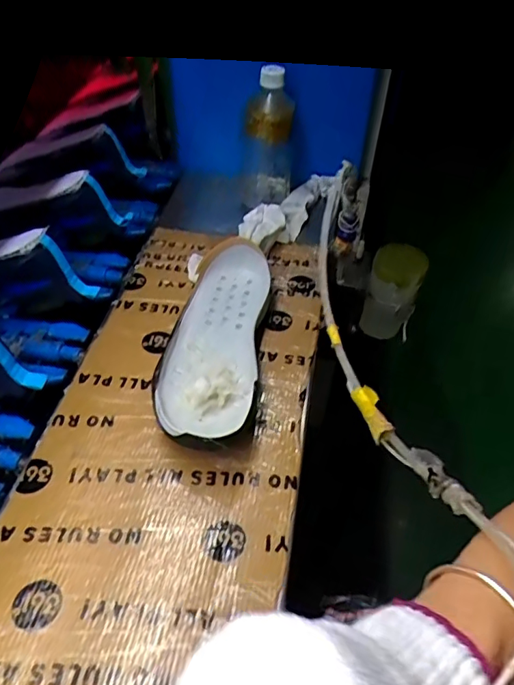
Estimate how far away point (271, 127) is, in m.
0.676
